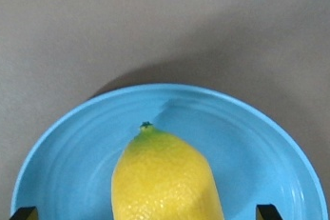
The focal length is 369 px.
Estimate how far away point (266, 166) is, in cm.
23.2
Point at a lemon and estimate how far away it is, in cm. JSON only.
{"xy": [167, 204], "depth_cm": 18.1}
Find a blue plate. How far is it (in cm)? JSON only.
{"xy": [269, 161], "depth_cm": 23.0}
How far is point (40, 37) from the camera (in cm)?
23.5
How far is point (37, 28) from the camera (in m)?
0.234
